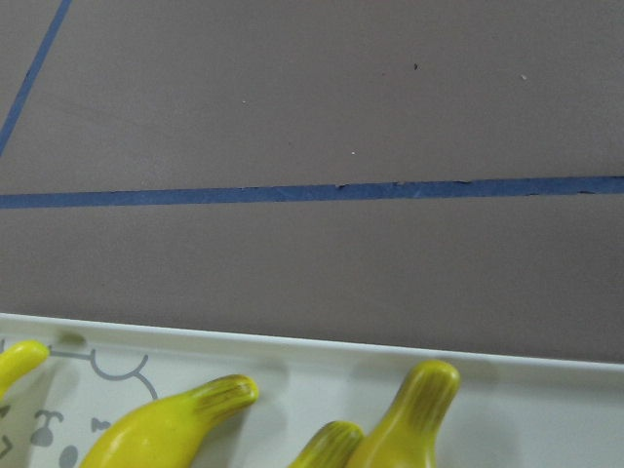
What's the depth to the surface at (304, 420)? ~7.6in
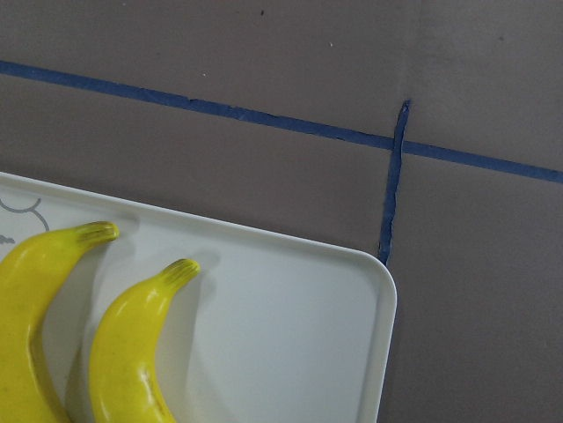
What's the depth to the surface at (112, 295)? ~11.4in
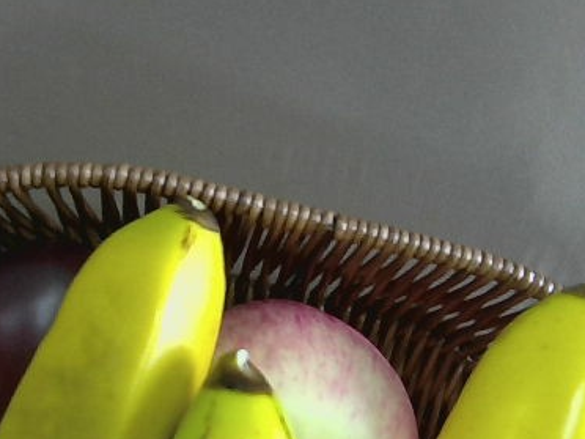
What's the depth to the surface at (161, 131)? ~9.4in
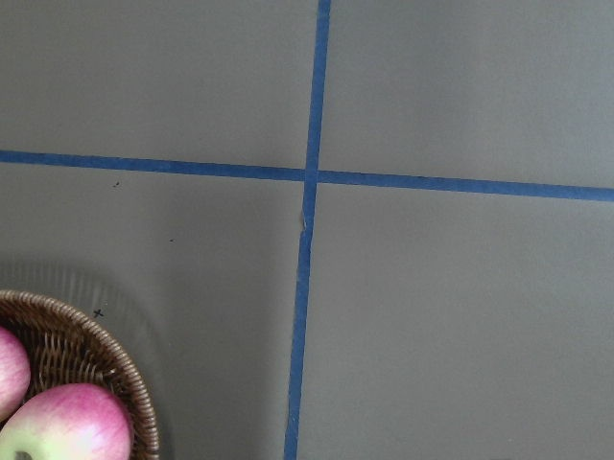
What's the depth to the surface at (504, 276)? ~13.8in
